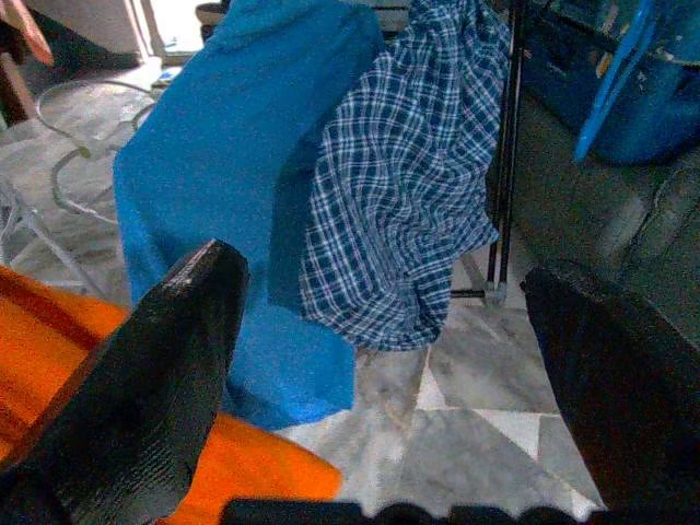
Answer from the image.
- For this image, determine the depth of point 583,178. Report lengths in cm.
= 87.4
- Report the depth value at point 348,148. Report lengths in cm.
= 37.1
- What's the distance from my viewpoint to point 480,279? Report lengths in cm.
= 115.2
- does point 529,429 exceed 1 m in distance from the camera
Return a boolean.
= False
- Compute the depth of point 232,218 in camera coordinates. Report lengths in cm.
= 47.3
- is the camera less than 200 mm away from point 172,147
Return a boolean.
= False
